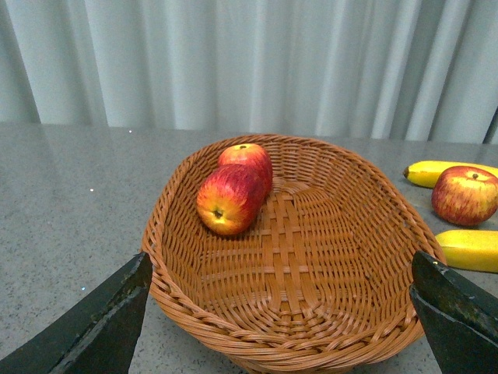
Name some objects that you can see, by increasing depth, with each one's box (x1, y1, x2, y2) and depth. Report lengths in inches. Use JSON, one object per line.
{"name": "brown wicker basket", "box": [142, 135, 445, 373], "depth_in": 10.9}
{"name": "red apple", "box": [196, 164, 265, 235], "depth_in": 11.7}
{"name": "yellow banana", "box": [436, 229, 498, 273], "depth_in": 11.9}
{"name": "red apple", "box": [431, 166, 498, 226], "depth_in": 14.2}
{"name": "red apple", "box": [218, 143, 273, 194], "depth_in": 14.2}
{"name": "yellow banana", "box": [403, 161, 498, 188], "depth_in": 17.9}

